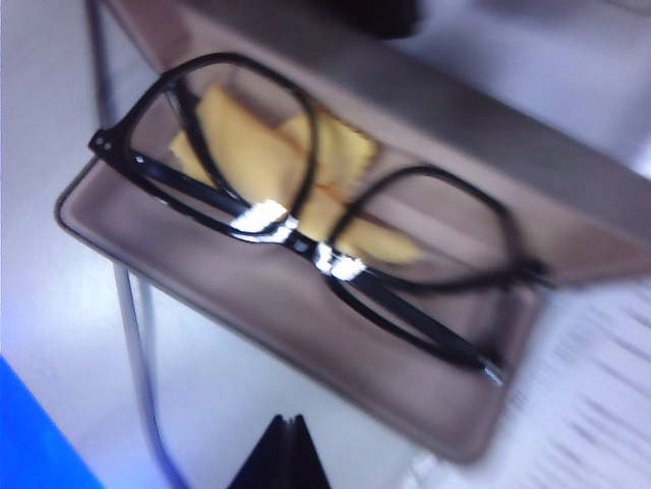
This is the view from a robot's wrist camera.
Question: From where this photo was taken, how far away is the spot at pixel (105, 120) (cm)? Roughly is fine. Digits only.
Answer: 20

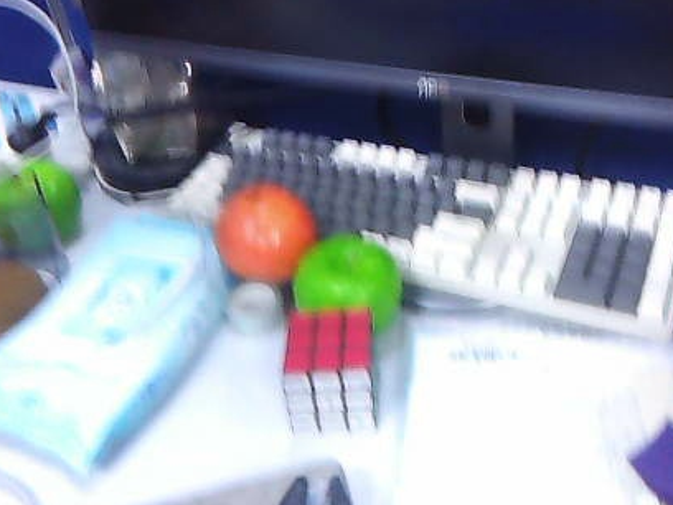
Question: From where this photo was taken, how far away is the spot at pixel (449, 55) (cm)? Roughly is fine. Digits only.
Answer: 49

